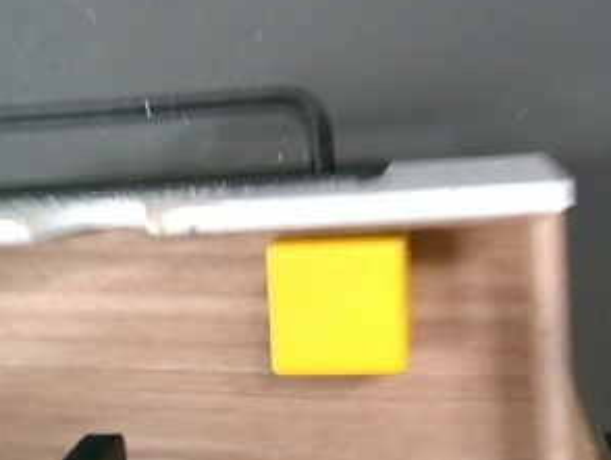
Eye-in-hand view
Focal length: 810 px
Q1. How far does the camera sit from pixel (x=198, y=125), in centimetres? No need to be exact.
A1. 45 cm

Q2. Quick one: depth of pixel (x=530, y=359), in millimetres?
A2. 302 mm

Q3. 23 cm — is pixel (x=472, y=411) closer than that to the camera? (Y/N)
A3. N

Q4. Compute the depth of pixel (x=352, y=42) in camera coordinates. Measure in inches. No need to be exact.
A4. 17 in

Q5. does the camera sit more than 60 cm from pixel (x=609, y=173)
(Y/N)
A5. N

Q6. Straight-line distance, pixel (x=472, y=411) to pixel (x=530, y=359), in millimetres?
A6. 40 mm

